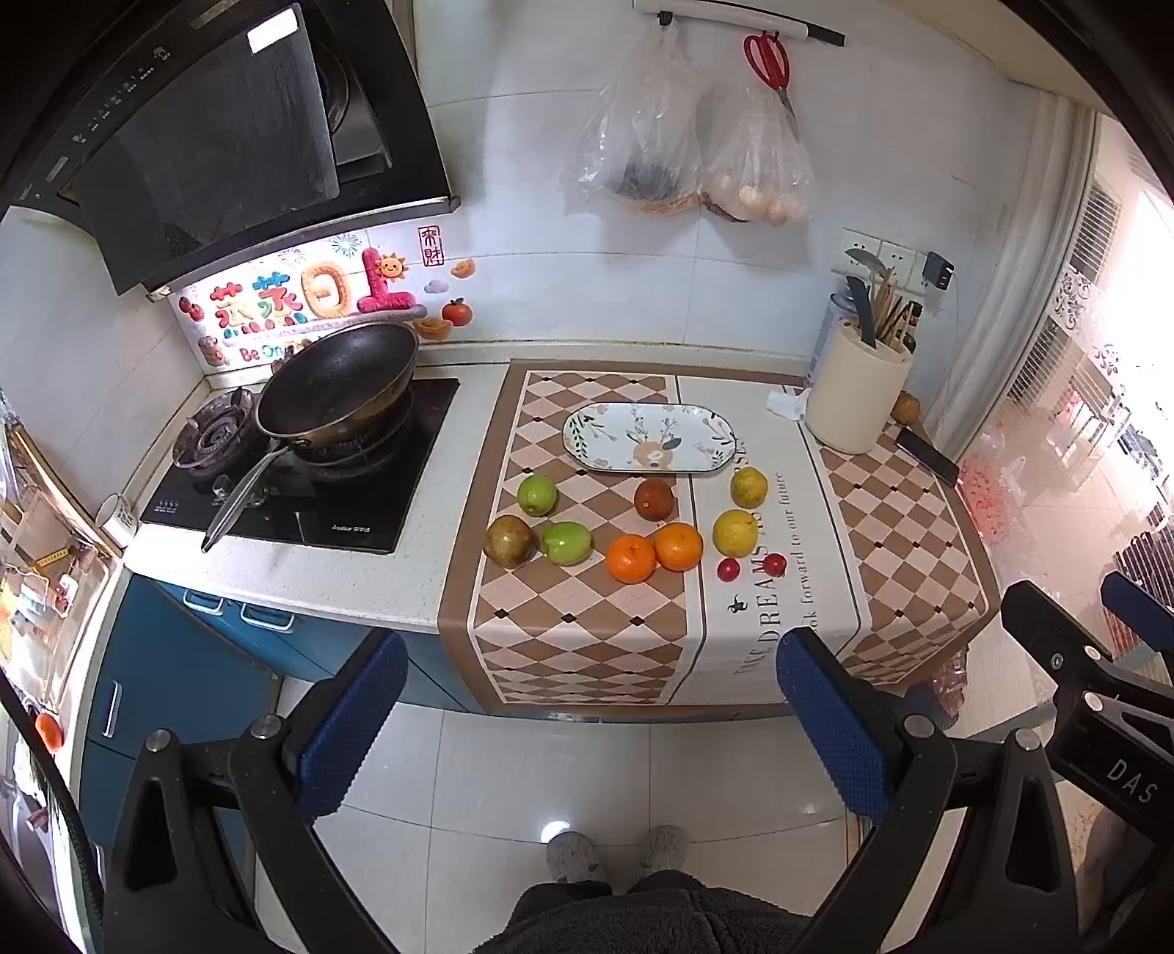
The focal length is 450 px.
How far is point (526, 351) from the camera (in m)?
0.871
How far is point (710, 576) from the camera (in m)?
0.576
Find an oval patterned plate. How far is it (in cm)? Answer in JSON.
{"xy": [648, 437], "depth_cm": 73.5}
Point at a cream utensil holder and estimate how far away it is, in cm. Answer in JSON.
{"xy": [857, 396], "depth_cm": 64.1}
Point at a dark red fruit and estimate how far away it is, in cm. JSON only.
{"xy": [654, 499], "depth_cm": 60.1}
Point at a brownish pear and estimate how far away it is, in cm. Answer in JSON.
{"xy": [508, 539], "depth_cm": 55.6}
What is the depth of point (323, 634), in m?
0.645
